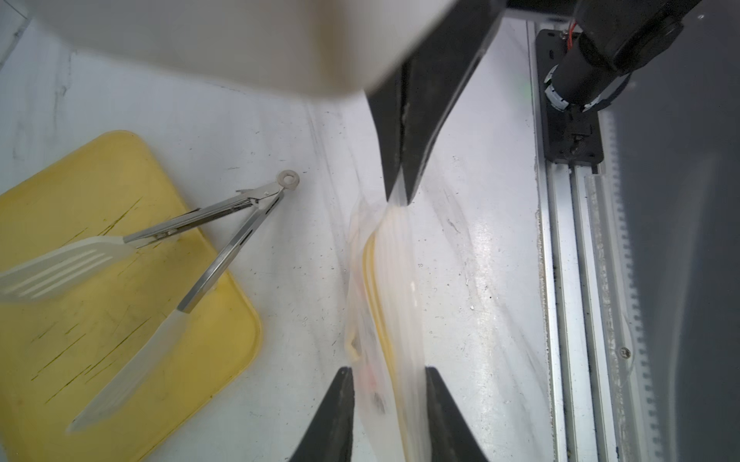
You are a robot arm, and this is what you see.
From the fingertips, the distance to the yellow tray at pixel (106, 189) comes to 14 inches.
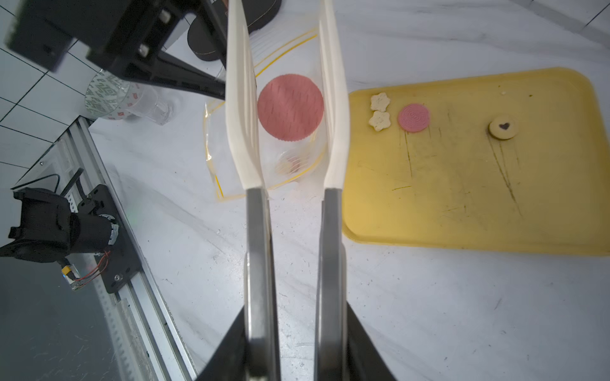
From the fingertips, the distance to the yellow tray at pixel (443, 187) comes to 11 inches.
